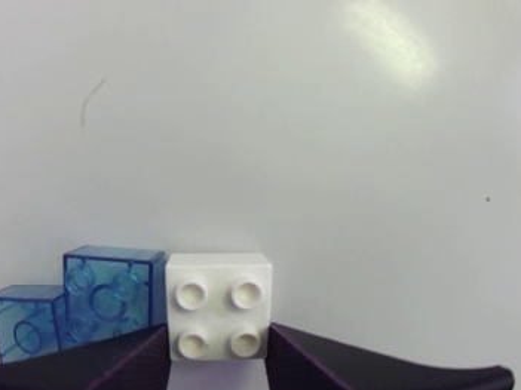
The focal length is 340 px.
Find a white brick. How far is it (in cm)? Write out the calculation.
Position in the image: (220, 294)
Endpoints: (166, 306), (270, 306)
Size in the image = 270 − 166 = 104 px
Physical size ≈ 3.2 cm
Distance = focal length × physical size / size in the image = 340 × 3.2 / 104 = 10.5 cm
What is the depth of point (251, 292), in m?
0.101
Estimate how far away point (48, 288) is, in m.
0.117
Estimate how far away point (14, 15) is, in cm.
10.7
